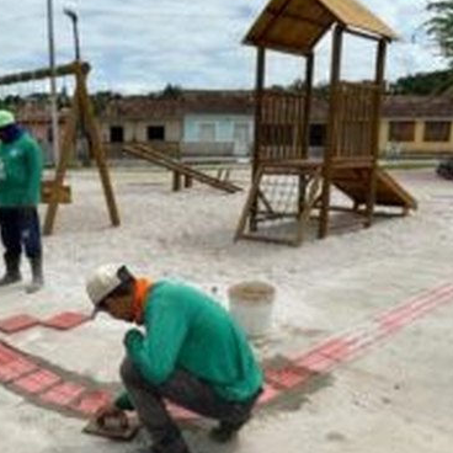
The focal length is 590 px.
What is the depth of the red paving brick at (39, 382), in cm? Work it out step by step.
Edge pixels: (12, 384), (60, 378)
Real size ≈ 27.4 cm
Size in pixels = √((60 − 12)² + (384 − 378)²) = 48 px
Distance = focal length × real size ÷ size in pixels = 590 × 27.4 ÷ 48 = 336.8 cm
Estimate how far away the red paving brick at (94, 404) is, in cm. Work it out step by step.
Edge pixels: (77, 413), (112, 394)
Real size ≈ 20.7 cm
Size in pixels = √((112 − 77)² + (413 − 394)²) = 40 px
Distance = focal length × real size ÷ size in pixels = 590 × 20.7 ÷ 40 = 305.3 cm
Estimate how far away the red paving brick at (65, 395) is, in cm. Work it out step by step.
Edge pixels: (39, 397), (86, 388)
Real size ≈ 25.2 cm
Size in pixels = √((86 − 39)² + (397 − 388)²) = 48 px
Distance = focal length × real size ÷ size in pixels = 590 × 25.2 ÷ 48 = 309.8 cm
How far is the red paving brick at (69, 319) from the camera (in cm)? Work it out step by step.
Edge pixels: (43, 326), (90, 314)
Real size ≈ 34.5 cm
Size in pixels = √((90 − 43)² + (326 − 314)²) = 49 px
Distance = focal length × real size ÷ size in pixels = 590 × 34.5 ÷ 49 = 415.4 cm
